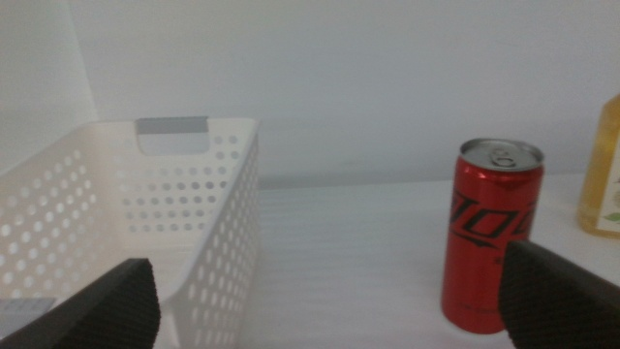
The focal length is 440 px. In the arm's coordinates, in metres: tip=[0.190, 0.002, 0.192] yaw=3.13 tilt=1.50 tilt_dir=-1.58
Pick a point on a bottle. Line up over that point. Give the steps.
Bottle: pixel (599, 202)
Spot straight below the gripper: below the image
Error right in the image ≈ 0.281 m
Error up in the image ≈ 0.282 m
Image right, in the arm's axes = (cos(yaw), sin(yaw)) = (cos(3.13), sin(3.13)) = (-1.000, 0.012)
Image up, in the arm's axes = (-sin(yaw), cos(yaw)) = (-0.012, -1.000)
Move = error right × image right + error up × image up = 0.281 × (-1.000, 0.012) + 0.282 × (-0.012, -1.000) = (-0.284, -0.279) m
Goal = tip + move = (0.190, 0.002) + (-0.284, -0.279) = (-0.094, -0.277) m
Length of the move = √((-0.284)² + (-0.279)²) = 0.398 m
Already lined up (within 0.02 m)? 0.398 ≥ 0.02, so no
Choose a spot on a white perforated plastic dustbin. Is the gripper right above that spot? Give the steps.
White perforated plastic dustbin: pixel (137, 189)
Spot straight below the gripper: below the image
Error right in the image ≈ -0.183 m
Error up in the image ≈ 0.308 m
Image right, in the arm's axes = (cos(yaw), sin(yaw)) = (cos(3.13), sin(3.13)) = (-1.000, 0.012)
Image up, in the arm's axes = (-sin(yaw), cos(yaw)) = (-0.012, -1.000)
Move = error right × image right + error up × image up = -0.183 × (-1.000, 0.012) + 0.308 × (-0.012, -1.000) = (0.179, -0.310) m
Goal = tip + move = (0.190, 0.002) + (0.179, -0.310) = (0.369, -0.308) m
Length of the move = √(0.179² + (-0.310)²) = 0.358 m
Lined up (within 0.02 m)? 0.358 ≥ 0.02, so no
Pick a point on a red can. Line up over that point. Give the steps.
Red can: pixel (498, 174)
Spot straight below the gripper: below the image
Error right in the image ≈ 0.116 m
Error up in the image ≈ 0.157 m
Image right, in the arm's axes = (cos(yaw), sin(yaw)) = (cos(3.13), sin(3.13)) = (-1.000, 0.012)
Image up, in the arm's axes = (-sin(yaw), cos(yaw)) = (-0.012, -1.000)
Move = error right × image right + error up × image up = 0.116 × (-1.000, 0.012) + 0.157 × (-0.012, -1.000) = (-0.118, -0.156) m
Goal = tip + move = (0.190, 0.002) + (-0.118, -0.156) = (0.072, -0.154) m
Length of the move = √((-0.118)² + (-0.156)²) = 0.196 m
Already lined up (within 0.02 m)? 0.196 ≥ 0.02, so no
